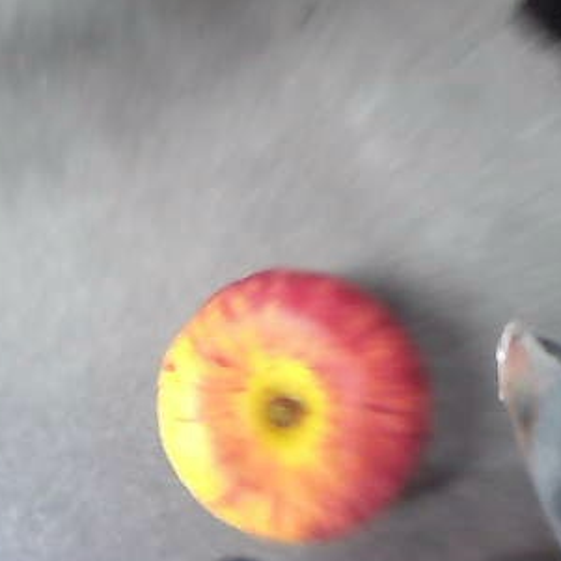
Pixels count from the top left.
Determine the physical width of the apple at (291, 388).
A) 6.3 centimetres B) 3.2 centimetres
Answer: A
